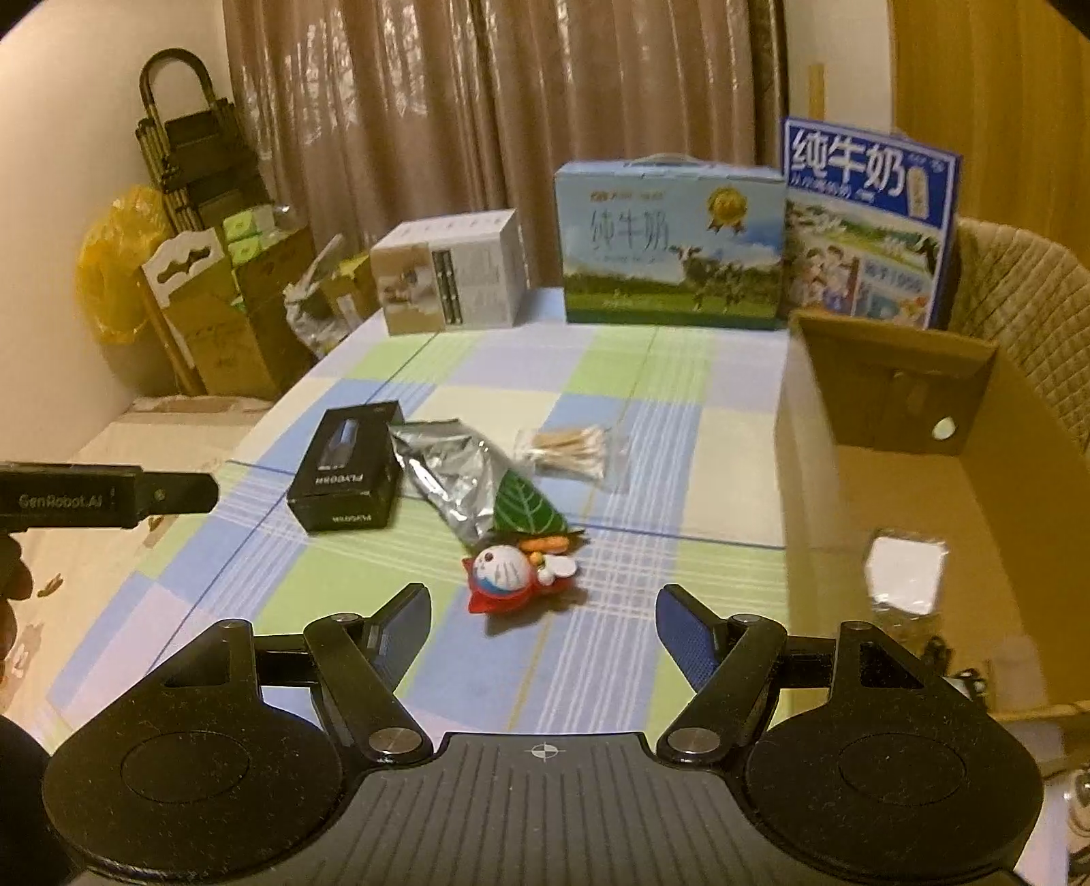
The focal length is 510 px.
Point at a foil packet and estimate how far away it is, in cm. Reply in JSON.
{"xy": [486, 503], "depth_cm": 35.2}
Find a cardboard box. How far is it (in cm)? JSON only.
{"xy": [346, 481], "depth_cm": 38.4}
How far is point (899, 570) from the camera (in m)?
0.268
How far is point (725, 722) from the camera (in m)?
0.060
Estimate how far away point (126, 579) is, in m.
0.368
